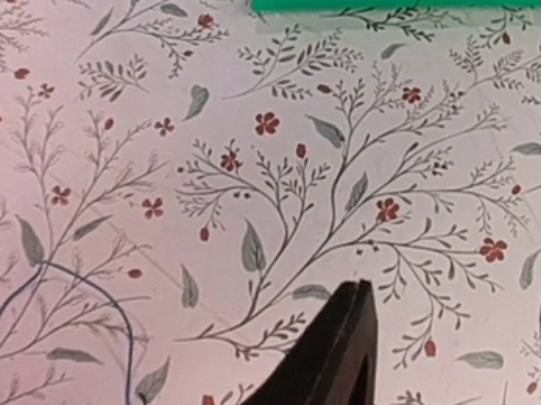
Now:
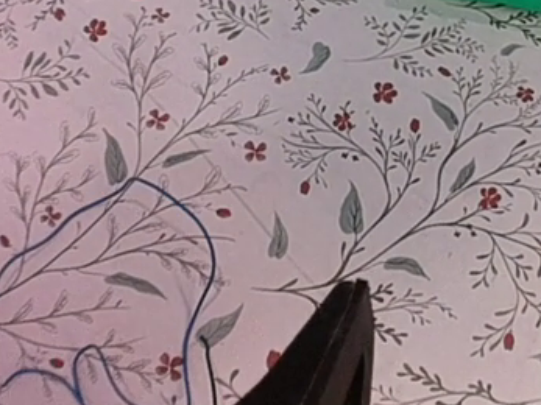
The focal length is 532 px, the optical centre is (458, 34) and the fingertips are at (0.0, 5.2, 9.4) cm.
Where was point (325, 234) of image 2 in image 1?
[231, 276]
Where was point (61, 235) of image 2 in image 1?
[1, 324]
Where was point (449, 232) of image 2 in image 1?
[351, 252]
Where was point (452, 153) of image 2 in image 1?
[343, 171]
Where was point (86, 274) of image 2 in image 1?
[30, 355]
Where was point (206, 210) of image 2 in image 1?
[119, 274]
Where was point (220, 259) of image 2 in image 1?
[141, 318]
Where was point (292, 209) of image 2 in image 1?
[196, 258]
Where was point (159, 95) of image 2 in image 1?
[58, 171]
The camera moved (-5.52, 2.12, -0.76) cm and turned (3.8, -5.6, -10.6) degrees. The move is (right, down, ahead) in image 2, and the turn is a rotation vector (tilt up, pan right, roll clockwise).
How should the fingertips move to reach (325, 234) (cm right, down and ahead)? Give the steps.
In image 1: (231, 276)
Lens distortion: too large to triangulate
Depth ≈ 27.6 cm
Right of the camera ≈ -7.4 cm
Down from the camera ≈ 11.1 cm
From the fingertips = (right, down, depth) - fingertips = (-7.4, 11.1, 27.6) - (0.0, 5.2, 9.4) = (-7.4, 5.9, 18.2) cm
Would closing now pinch that exact spot? no
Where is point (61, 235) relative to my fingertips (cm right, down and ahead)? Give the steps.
In image 1: (1, 324)
Lens distortion: too large to triangulate
Depth ≈ 21.6 cm
Right of the camera ≈ -21.2 cm
Down from the camera ≈ 10.8 cm
From the fingertips = (right, down, depth) - fingertips = (-21.2, 10.8, 21.6) - (0.0, 5.2, 9.4) = (-21.2, 5.6, 12.2) cm
Would closing now pinch that exact spot? no
